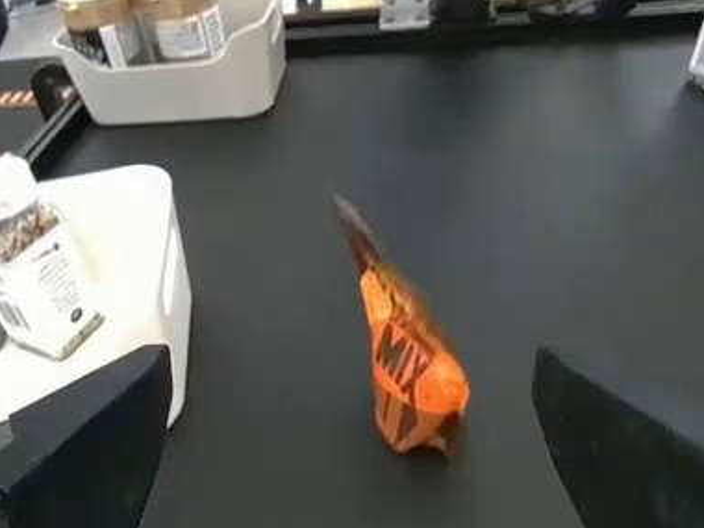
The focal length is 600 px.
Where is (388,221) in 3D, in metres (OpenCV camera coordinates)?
(0.024, -0.029, 0.415)

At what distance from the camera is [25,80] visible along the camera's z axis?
2701 millimetres

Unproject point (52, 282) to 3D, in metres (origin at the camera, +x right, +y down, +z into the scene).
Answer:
(-0.157, 0.010, 0.302)

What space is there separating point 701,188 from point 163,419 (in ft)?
1.372

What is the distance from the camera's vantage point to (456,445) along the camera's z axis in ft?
0.930

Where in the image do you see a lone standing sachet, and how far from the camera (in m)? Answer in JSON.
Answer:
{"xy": [404, 362], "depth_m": 0.259}

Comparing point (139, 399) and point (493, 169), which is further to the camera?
point (493, 169)

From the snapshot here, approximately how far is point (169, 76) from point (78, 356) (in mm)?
283

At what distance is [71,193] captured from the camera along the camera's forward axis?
323 mm

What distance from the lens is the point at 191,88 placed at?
51.7cm

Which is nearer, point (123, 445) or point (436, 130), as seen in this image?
point (123, 445)

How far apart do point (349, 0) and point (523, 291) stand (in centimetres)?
49.2

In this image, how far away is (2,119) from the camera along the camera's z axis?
240.7cm

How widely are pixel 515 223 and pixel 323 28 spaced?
35.9 centimetres

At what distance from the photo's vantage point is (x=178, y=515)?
0.263m

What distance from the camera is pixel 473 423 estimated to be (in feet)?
0.957

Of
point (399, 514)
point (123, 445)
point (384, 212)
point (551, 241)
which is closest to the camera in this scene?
point (123, 445)

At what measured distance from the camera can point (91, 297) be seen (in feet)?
1.094
